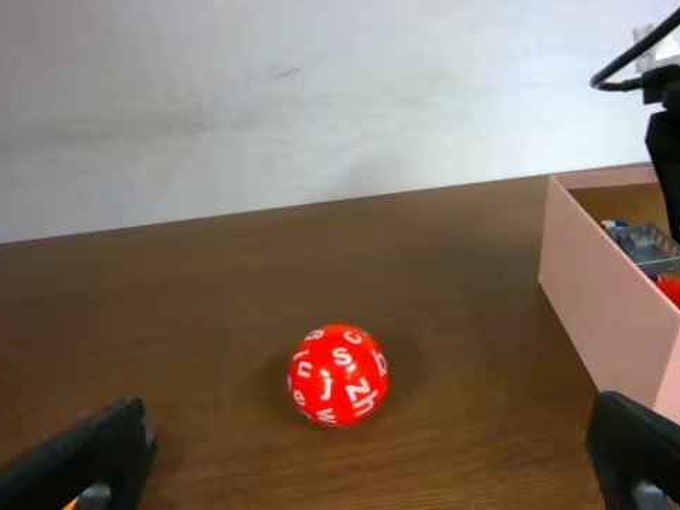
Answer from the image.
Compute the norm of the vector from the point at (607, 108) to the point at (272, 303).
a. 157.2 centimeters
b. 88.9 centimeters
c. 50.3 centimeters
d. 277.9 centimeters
c
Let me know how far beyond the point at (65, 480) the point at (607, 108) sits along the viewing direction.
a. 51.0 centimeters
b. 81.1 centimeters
a
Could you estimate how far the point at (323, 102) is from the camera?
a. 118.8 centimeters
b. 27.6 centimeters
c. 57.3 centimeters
c
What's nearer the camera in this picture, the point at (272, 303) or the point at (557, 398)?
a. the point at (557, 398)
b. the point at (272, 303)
a
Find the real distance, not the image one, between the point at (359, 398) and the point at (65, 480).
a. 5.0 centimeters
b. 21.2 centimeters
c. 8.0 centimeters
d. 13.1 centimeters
b
